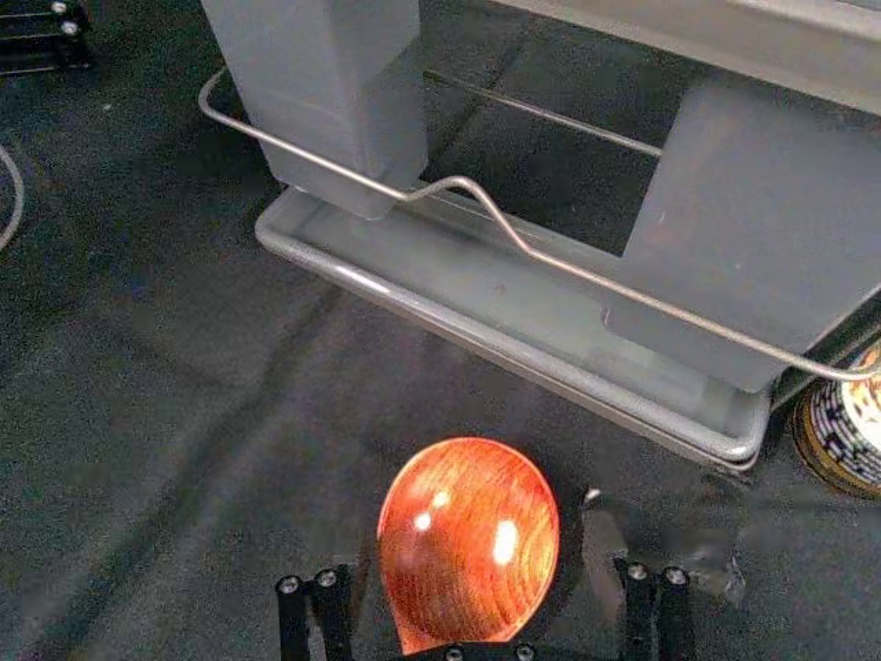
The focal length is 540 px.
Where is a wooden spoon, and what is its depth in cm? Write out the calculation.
Pixel: (470, 519)
Endpoints: (380, 553), (557, 529)
Size in the image = sqrt((557 - 380)^2 + (553 - 529)^2) = 179 px
True size ≈ 6.0 cm
Distance from the camera = focal length * true size / size in the image = 540 * 6.0 / 179 = 18.1 cm
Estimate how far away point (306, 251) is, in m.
0.249
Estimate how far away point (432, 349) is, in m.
0.243
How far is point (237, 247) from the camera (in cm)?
27.3
